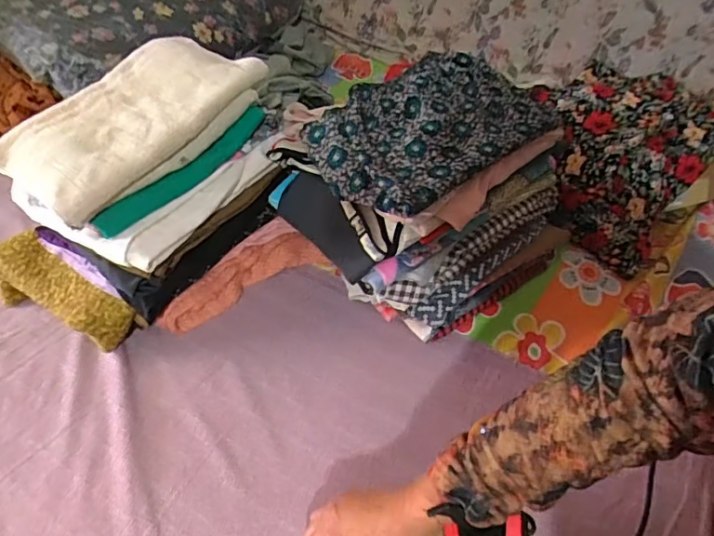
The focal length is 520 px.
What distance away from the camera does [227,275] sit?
0.742 meters

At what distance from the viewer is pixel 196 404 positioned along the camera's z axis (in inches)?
25.73

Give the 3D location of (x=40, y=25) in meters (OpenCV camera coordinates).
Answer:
(-0.649, -0.497, 1.060)

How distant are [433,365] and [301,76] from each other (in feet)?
2.768

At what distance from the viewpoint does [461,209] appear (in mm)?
624

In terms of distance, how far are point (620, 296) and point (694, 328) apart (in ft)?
1.797

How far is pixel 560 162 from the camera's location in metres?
0.906

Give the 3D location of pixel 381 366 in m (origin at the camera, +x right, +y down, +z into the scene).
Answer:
(0.034, 0.135, 0.713)

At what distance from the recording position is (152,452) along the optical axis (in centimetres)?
60.5

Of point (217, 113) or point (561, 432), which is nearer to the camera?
point (561, 432)

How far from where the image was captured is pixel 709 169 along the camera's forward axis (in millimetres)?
948

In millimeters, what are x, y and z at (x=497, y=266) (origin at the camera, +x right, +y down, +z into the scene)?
(206, -2, 755)

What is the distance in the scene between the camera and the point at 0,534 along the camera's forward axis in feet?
1.748

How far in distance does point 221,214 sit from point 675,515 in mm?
651

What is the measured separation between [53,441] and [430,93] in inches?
25.09

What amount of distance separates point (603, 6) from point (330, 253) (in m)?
0.998

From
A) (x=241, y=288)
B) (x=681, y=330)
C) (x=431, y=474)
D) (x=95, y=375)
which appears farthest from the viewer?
(x=241, y=288)

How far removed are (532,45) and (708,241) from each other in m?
0.652

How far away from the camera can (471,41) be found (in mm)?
1347

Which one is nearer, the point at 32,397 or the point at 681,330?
the point at 681,330

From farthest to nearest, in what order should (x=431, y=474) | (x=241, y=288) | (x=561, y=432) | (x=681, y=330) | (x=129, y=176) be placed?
(x=241, y=288) → (x=129, y=176) → (x=431, y=474) → (x=561, y=432) → (x=681, y=330)

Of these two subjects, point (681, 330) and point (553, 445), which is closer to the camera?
point (681, 330)

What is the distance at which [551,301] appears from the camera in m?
0.814
